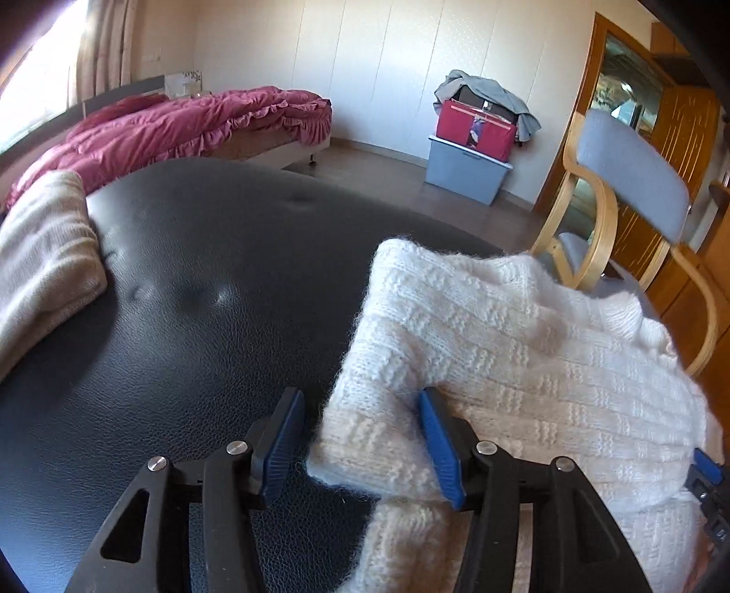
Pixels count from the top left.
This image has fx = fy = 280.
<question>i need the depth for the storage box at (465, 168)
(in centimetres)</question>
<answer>155.5cm</answer>
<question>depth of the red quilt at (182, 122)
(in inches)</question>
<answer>23.6in</answer>
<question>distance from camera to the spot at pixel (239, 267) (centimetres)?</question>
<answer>18.4cm</answer>
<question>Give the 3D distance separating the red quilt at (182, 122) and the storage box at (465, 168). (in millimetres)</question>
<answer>1620mm</answer>
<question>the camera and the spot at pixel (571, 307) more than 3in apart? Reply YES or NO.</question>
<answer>YES</answer>
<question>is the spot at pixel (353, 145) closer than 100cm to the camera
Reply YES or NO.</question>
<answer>NO</answer>
